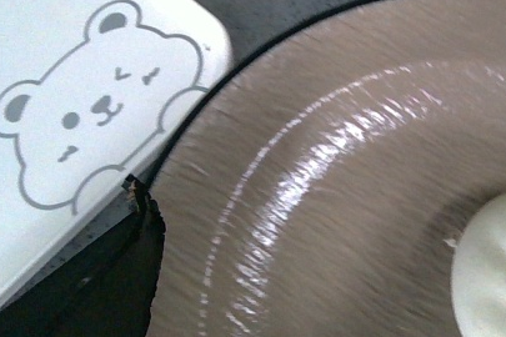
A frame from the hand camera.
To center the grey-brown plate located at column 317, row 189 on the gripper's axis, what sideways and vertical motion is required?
0.4 inches left, 2.0 inches down
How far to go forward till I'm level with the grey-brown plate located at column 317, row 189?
2.9 inches
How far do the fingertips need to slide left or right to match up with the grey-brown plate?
0.4 inches left
